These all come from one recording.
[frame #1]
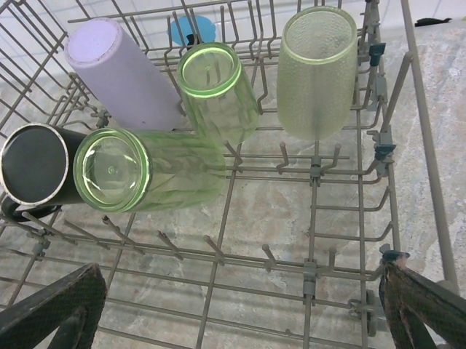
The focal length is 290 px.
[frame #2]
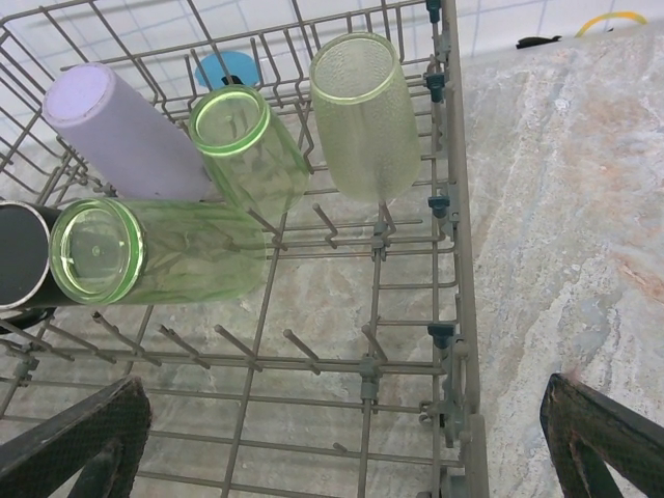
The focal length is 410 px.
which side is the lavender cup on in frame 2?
left
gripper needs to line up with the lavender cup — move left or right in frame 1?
left
